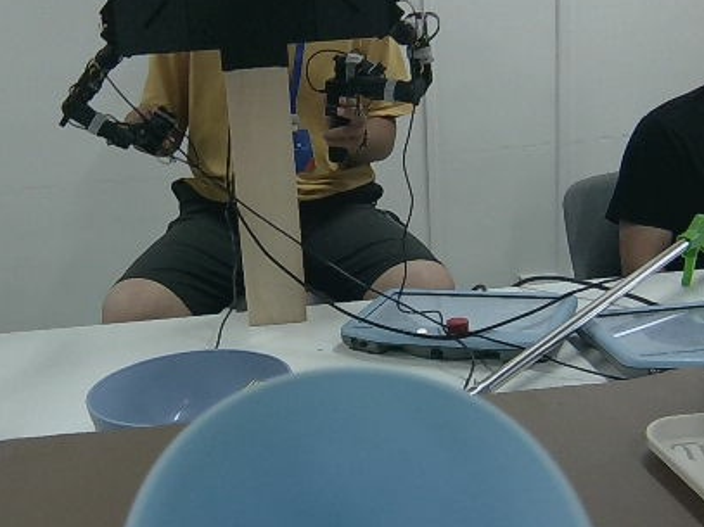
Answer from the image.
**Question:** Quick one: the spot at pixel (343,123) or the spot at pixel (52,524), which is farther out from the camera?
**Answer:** The spot at pixel (343,123).

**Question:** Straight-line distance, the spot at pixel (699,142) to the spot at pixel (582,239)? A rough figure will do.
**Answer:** 0.3 metres.

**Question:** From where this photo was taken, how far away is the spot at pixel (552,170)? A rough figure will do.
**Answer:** 2.6 metres.

